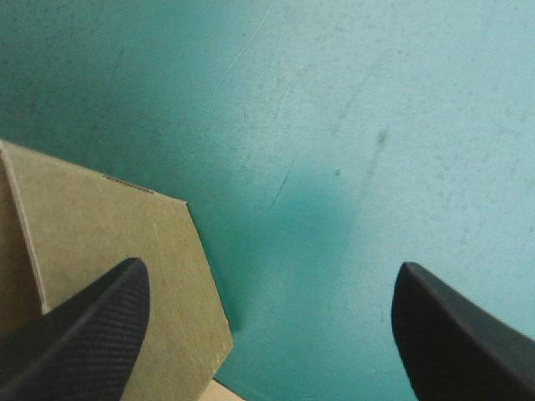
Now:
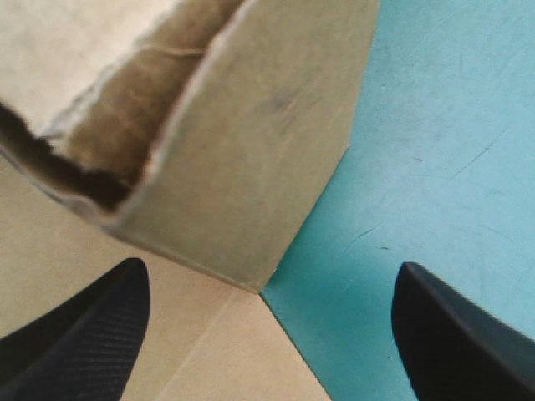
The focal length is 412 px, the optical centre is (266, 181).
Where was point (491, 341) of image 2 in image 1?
on the gripper
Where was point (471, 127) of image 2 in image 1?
[267, 168]
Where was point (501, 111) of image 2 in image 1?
[284, 149]
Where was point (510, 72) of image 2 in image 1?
[281, 114]
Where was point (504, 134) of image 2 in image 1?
[292, 167]
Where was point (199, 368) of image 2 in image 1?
out of view
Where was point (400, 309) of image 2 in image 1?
on the gripper
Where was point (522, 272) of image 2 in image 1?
[335, 269]
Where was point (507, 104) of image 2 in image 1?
[287, 141]
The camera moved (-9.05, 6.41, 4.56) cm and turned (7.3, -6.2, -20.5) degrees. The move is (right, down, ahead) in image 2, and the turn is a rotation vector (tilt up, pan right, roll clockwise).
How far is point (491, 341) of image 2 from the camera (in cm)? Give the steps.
In image 1: it moves with the camera, so can't triangulate
Estimated depth ≈ 8.0 cm
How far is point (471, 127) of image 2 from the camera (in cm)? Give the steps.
In image 1: (267, 168)
Lens distortion: small
With the camera's turn undone = (267, 168) rotated by (-7.3, 6.2, 20.5) degrees = (306, 229)
Disparity in x = 306 - 471 = -165 px
Pixels from centre = 306 - 266 = 40 px
Depth = (focal length * move right - pixels from centre * move ahead) / disparity = (412 * (-9.05) - 40 * 4.56) / (-165) = (-3728.6 - 182.4) / (-165) = -3911 / (-165) = 23.7 cm
